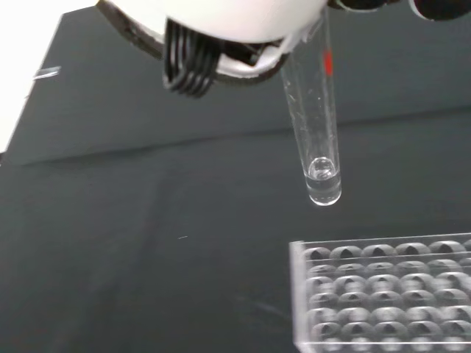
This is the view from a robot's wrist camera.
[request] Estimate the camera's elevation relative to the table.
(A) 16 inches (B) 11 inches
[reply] A
